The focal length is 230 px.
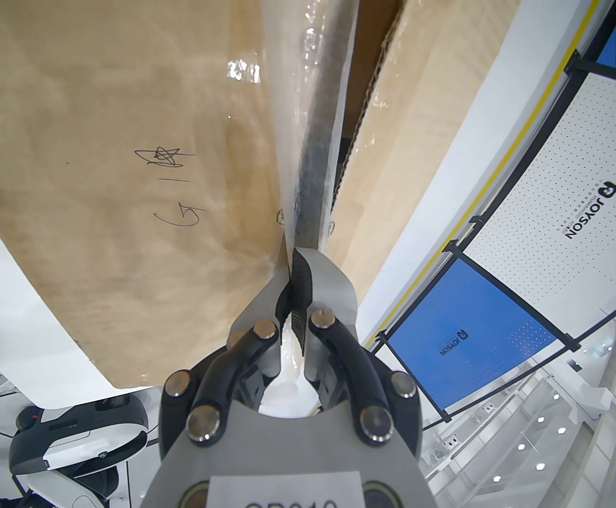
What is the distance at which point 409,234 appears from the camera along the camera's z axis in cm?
171.7

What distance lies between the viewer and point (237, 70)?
0.078 meters

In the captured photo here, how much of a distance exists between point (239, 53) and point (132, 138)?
0.047m

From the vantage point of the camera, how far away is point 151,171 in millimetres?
88

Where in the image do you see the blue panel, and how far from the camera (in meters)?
[461,346], 2.101 meters

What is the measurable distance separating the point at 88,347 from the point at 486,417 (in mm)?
7061

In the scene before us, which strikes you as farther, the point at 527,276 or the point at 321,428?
the point at 527,276

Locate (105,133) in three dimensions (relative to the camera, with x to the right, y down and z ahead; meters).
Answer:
(-0.066, -0.042, 0.075)

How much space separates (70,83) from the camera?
0.063 m

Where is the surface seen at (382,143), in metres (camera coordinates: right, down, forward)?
(0.044, -0.059, 0.120)

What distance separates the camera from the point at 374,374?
0.066 meters

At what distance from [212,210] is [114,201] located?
0.037m

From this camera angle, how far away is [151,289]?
0.122 meters

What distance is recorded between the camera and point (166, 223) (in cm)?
10.3

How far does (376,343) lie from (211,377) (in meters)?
3.383

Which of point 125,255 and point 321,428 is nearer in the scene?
point 321,428

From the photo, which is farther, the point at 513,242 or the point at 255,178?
the point at 513,242

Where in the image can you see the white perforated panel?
(543, 202)

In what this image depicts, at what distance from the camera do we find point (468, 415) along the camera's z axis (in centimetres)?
468.2
